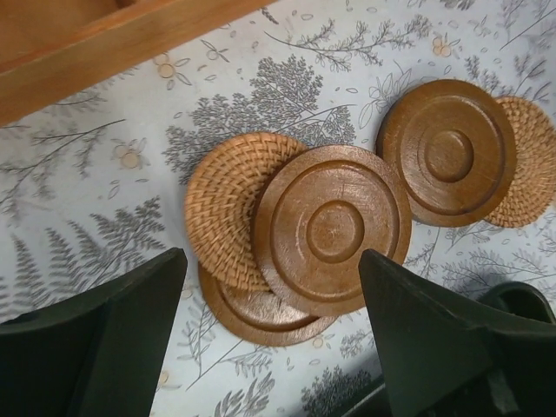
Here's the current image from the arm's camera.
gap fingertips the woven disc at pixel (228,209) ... 7 centimeters
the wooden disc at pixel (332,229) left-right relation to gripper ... right
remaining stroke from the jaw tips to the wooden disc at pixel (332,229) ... 5 centimeters
